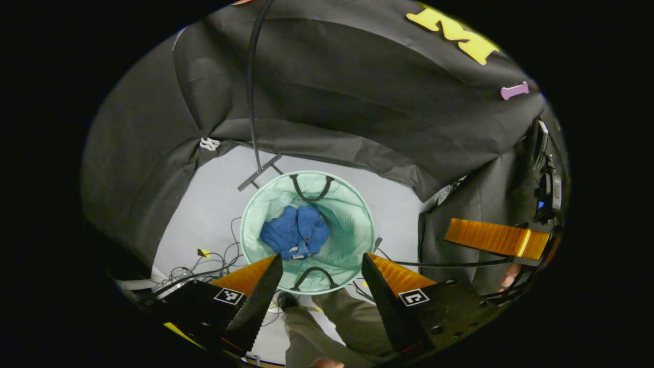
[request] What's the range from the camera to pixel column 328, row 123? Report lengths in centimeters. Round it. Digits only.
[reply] 64
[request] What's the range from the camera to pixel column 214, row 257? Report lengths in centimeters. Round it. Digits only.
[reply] 63
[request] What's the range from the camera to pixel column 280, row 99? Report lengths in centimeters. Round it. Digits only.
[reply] 55
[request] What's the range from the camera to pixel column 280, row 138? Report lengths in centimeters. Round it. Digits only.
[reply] 80
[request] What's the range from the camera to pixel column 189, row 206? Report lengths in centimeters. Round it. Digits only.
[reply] 73
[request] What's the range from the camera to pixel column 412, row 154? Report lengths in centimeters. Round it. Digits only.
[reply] 69
